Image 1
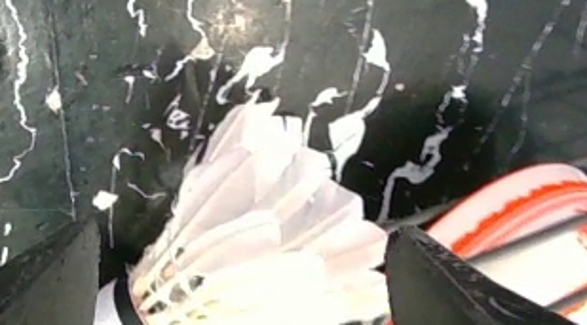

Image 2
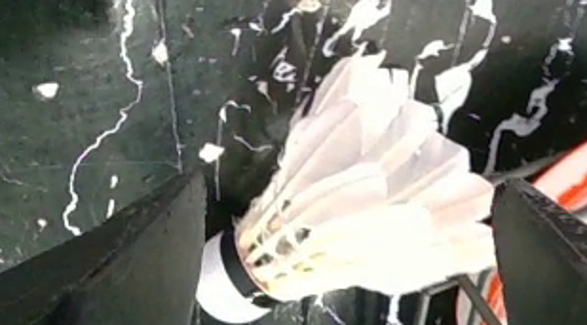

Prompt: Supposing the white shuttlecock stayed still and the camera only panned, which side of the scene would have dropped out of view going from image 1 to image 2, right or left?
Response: right

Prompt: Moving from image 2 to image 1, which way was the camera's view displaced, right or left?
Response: right

